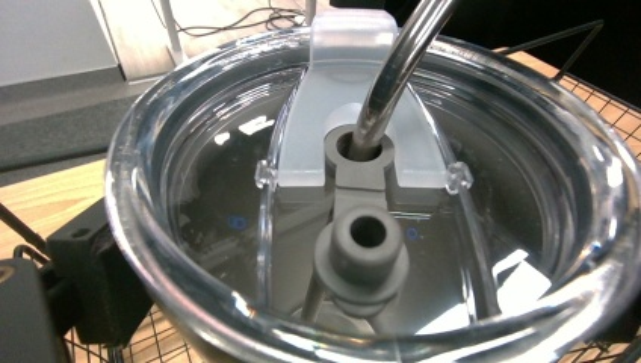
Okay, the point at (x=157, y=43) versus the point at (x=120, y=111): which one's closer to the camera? the point at (x=120, y=111)
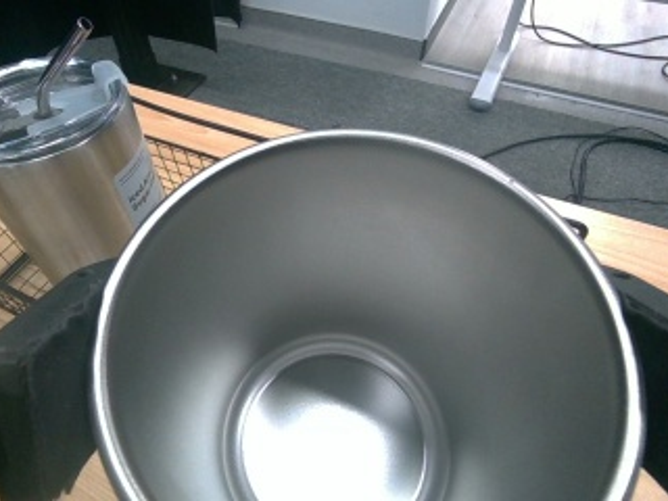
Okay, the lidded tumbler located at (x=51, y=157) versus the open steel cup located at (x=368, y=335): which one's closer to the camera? the open steel cup
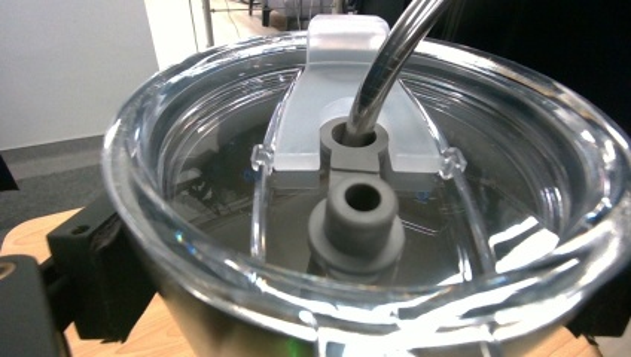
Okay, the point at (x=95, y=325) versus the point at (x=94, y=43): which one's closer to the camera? the point at (x=95, y=325)
